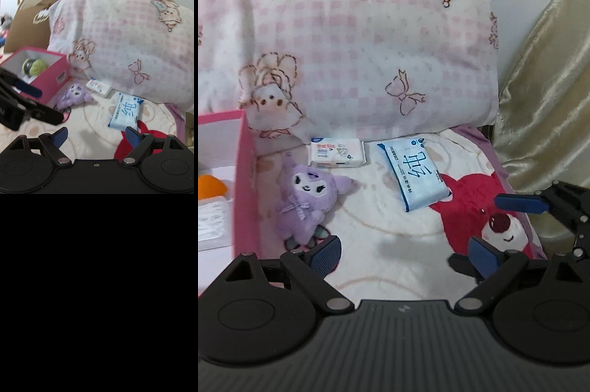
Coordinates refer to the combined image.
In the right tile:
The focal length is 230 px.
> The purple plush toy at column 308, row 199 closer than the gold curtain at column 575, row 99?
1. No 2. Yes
2
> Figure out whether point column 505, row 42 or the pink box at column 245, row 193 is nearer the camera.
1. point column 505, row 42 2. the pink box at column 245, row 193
2
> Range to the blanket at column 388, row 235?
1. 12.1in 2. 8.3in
1
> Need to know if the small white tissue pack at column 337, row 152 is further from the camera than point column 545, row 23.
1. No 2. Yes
1
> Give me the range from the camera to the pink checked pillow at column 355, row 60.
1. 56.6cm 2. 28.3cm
2
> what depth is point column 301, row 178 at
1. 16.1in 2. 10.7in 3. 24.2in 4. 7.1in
2
